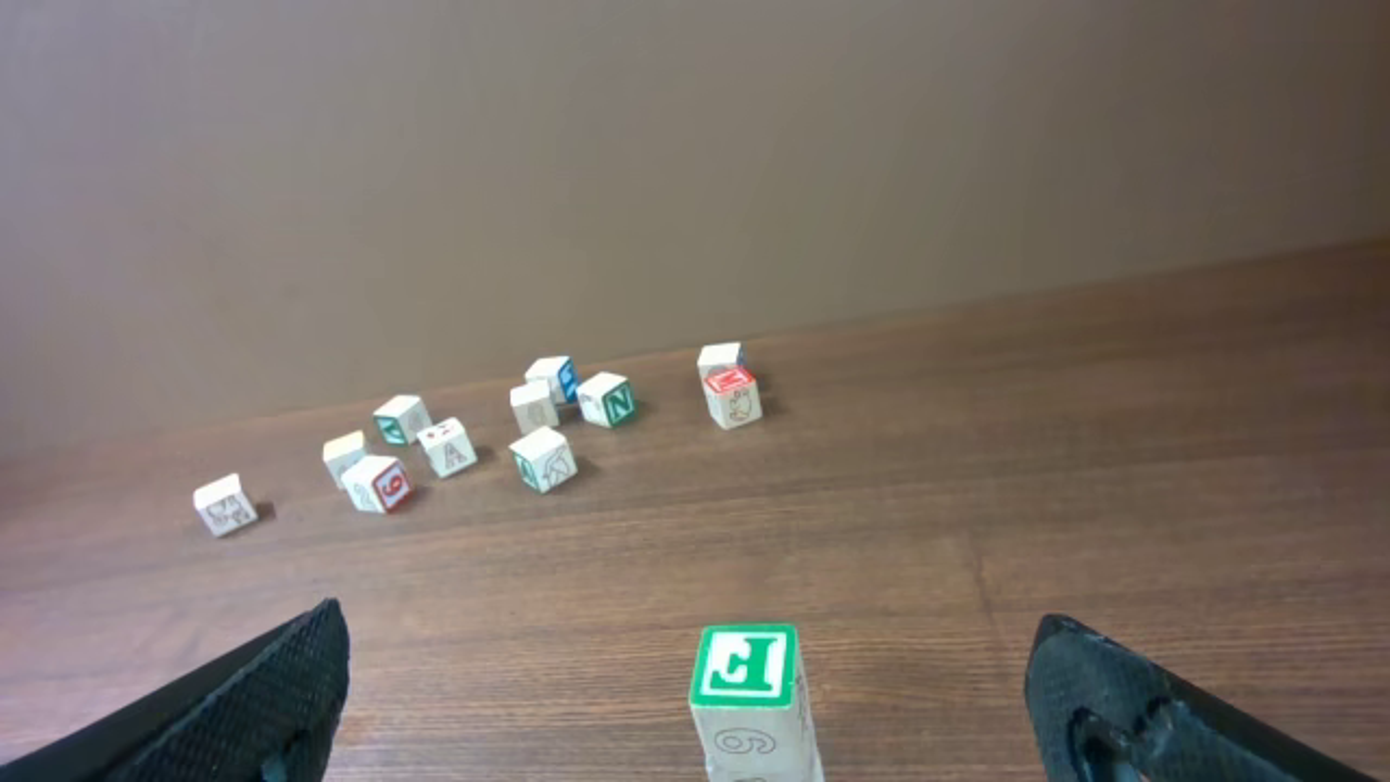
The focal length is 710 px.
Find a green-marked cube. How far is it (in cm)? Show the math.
Pixel: (750, 694)
Endpoints: (694, 716), (805, 696)
Apparent span = √((805 − 694)² + (716 − 696)²) = 113 px
Real span ≈ 3.2 cm
Distance from the camera = focal length × real span / apparent span = 710 × 3.2 / 113 = 20.1 cm
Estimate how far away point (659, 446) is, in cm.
49.8
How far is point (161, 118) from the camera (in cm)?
57.9
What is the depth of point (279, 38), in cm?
54.1
